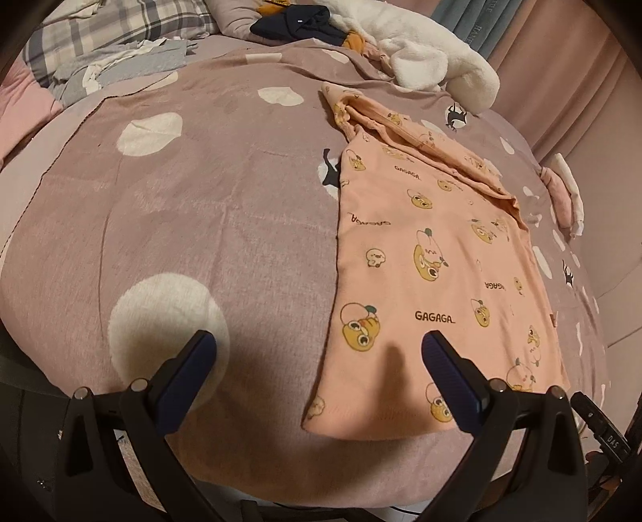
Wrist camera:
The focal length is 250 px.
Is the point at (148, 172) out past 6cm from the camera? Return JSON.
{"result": true}
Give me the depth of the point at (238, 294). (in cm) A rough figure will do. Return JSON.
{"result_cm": 12}
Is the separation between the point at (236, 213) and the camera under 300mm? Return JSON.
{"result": true}
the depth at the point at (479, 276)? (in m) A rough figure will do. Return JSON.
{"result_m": 0.19}
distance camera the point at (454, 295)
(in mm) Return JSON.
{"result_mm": 166}
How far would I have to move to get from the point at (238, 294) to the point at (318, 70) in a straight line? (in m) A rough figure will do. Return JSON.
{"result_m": 0.45}
